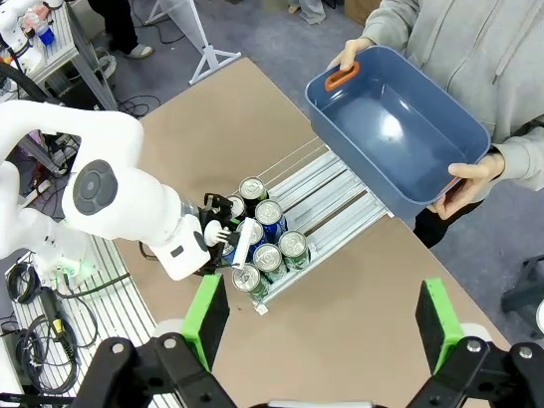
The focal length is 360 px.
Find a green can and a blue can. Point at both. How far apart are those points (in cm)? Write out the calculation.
Green can: pixel (293, 246), depth ≈ 64.6 cm
Blue can: pixel (269, 214), depth ≈ 67.3 cm
Gap in the image plane ≈ 7.3 cm
Depth gap = 67.3 - 64.6 = 2.7 cm
Straight-line distance = √(gap in the image plane² + depth gap²) = √(7.3² + 2.7²) = 7.8 cm
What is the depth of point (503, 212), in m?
1.746
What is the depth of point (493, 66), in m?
0.517
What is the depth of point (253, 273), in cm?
62.2
